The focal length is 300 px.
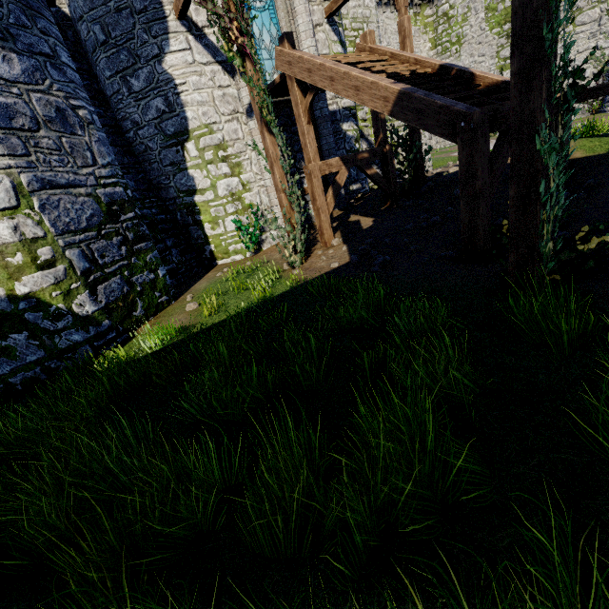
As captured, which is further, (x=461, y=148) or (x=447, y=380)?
(x=461, y=148)

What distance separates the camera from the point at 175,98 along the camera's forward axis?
9.99 metres

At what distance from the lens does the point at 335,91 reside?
7.23m

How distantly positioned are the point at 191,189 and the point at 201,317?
6.35 metres

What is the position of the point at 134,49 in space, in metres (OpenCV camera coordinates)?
(-5.38, -8.06, 9.64)

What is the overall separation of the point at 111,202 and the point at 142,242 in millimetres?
1135

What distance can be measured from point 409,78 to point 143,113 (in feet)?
28.4

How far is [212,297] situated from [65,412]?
396 cm

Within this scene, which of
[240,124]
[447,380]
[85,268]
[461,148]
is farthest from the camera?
[240,124]

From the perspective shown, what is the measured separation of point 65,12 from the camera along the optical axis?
10375mm

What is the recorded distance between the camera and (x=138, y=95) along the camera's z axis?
402 inches

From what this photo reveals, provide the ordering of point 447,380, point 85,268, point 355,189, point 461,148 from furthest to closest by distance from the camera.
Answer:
1. point 355,189
2. point 85,268
3. point 461,148
4. point 447,380

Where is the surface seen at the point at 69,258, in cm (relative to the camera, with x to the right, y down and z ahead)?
(-470, -92, 610)

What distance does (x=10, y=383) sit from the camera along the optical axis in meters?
5.81

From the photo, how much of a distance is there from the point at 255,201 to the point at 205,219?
204 cm

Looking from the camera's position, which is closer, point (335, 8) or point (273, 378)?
point (273, 378)

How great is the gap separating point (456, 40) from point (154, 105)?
30.8 m

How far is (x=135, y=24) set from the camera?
30.7ft

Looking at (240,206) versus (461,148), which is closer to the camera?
(461,148)

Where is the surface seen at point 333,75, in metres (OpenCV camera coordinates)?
(0.68, -5.32, 7.08)

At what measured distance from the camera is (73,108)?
6.65m

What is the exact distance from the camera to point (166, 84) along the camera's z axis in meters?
9.89

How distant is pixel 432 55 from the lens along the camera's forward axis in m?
29.5
